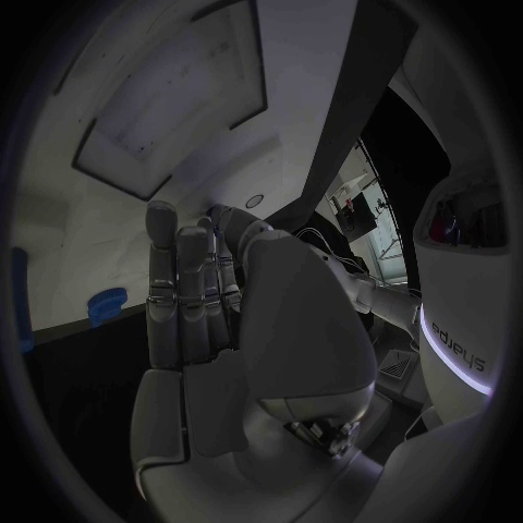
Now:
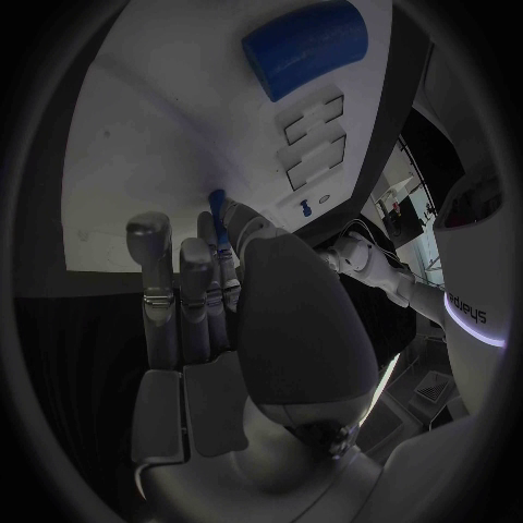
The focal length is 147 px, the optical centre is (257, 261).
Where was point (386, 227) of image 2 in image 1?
[339, 222]
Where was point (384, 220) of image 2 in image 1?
[337, 216]
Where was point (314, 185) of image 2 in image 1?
[223, 180]
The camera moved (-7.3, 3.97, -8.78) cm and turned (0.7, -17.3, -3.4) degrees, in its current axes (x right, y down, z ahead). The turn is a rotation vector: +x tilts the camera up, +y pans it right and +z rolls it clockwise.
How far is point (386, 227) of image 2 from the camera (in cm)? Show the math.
Match in image 1: (339, 222)
Lens distortion: too large to triangulate
Depth ≈ 123.0 cm
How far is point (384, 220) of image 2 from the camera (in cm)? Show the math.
Match in image 1: (337, 216)
Lens distortion: too large to triangulate
Depth ≈ 123.8 cm
